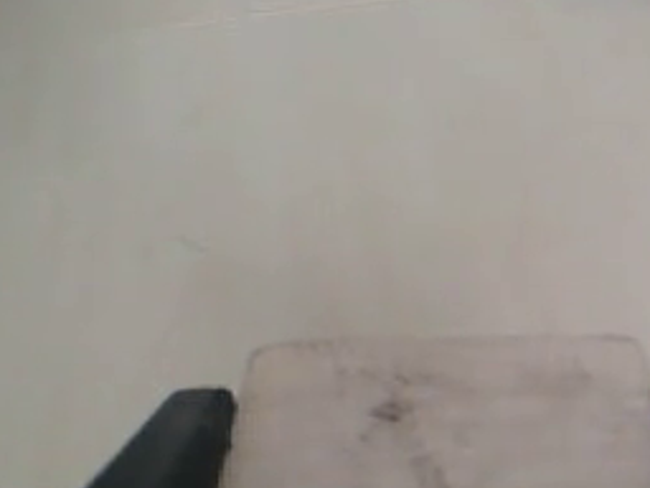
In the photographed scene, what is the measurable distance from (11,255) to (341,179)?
0.528 feet

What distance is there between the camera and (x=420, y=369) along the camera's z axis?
0.380 feet

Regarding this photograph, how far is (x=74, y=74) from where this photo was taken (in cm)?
77.8

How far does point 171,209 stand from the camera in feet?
2.059

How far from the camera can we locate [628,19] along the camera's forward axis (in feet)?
2.470

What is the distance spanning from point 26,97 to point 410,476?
69.1 centimetres

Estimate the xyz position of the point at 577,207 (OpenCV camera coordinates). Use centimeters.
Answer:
(11.9, -1.7, 58.4)

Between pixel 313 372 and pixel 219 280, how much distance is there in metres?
0.454

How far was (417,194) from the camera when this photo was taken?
0.610 metres

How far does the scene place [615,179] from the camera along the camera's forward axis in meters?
0.602

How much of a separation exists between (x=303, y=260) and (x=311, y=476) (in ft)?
1.550

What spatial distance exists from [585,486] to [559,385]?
0.015 meters

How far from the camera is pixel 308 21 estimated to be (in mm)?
806

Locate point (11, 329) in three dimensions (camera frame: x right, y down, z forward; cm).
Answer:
(-13.4, 3.6, 56.0)

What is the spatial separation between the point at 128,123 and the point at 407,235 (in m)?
0.209

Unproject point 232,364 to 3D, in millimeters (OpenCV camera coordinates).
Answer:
(-37, 48, 518)

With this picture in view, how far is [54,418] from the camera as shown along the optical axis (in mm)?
505

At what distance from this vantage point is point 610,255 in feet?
1.799
